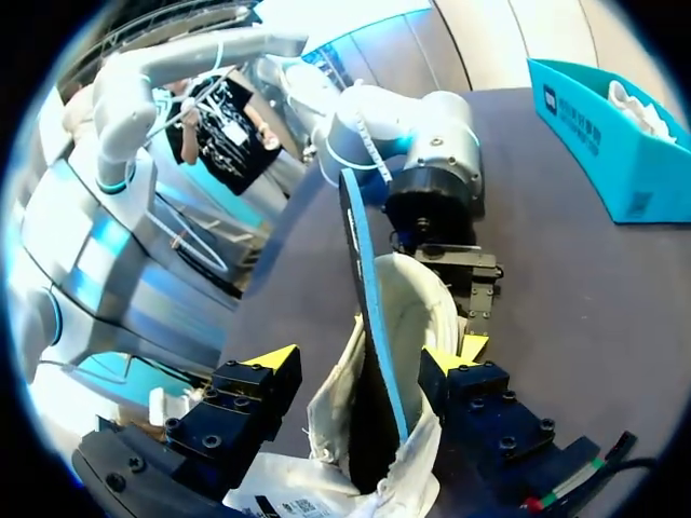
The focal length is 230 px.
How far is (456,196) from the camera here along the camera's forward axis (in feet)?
0.490

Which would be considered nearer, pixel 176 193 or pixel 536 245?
pixel 536 245

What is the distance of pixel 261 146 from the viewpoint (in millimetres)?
1071

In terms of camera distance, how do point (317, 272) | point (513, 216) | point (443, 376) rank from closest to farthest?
point (443, 376)
point (513, 216)
point (317, 272)

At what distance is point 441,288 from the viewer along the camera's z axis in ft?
0.452

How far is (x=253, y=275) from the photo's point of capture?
44.1 cm

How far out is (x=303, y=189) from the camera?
54.8cm

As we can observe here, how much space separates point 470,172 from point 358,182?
193 millimetres

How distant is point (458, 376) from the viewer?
0.074m

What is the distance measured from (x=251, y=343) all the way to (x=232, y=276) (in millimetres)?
2068

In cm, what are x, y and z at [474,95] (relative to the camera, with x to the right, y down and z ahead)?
(33.8, -50.6, 47.3)

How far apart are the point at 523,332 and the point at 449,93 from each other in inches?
13.72

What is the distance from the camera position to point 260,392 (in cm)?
6.7

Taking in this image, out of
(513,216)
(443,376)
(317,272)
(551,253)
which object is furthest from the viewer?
(317,272)

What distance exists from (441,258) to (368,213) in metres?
0.203

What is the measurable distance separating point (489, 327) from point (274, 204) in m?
1.284

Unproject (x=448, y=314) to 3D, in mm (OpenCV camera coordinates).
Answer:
(55, 31, 134)

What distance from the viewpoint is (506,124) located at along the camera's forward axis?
1.107 ft

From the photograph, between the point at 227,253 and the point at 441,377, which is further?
the point at 227,253

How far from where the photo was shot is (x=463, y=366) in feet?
0.267

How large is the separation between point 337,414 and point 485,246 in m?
0.232

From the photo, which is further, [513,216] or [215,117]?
[215,117]

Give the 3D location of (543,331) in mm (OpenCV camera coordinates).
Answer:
(175, 64, 159)
